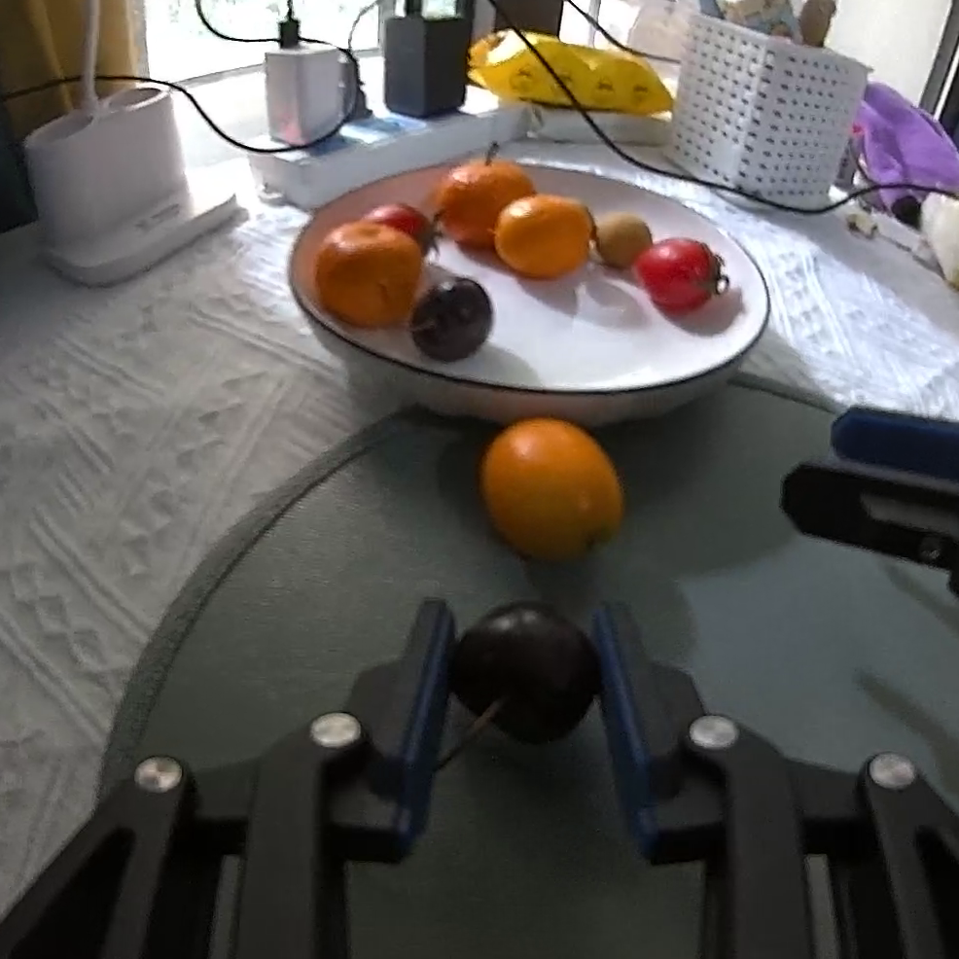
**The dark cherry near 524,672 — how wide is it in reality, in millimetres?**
I'd estimate 28 millimetres.

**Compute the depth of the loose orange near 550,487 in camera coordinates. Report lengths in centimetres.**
Around 13.5 centimetres.

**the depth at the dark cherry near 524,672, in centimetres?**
It's 10.6 centimetres away.

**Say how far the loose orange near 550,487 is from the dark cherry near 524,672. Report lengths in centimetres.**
I get 4.5 centimetres.

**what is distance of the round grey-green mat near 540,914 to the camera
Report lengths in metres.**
The depth is 0.097 metres.

